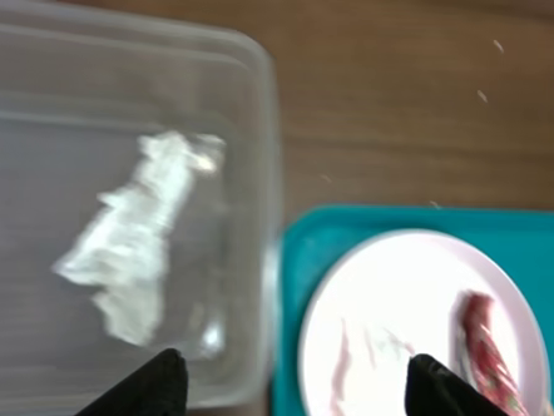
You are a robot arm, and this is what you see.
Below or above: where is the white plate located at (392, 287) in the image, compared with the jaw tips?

above

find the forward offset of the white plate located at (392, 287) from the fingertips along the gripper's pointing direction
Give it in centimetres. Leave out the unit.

18.4

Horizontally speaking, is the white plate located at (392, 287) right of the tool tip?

yes

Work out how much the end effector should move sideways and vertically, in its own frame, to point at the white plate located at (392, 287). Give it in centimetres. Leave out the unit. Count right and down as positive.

(7.1, 10.3)

